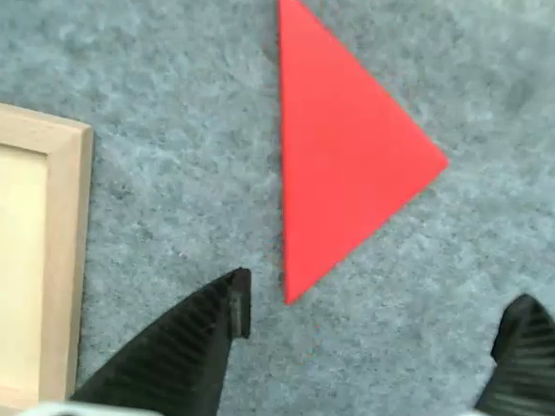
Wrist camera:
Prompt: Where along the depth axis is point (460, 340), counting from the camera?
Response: 15.7 centimetres

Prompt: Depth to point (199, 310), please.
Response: 10.5 centimetres

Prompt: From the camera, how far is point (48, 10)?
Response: 11.9 centimetres

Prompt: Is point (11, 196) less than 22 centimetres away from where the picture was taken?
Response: yes

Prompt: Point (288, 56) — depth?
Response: 11.8 centimetres

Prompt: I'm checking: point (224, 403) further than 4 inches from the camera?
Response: yes

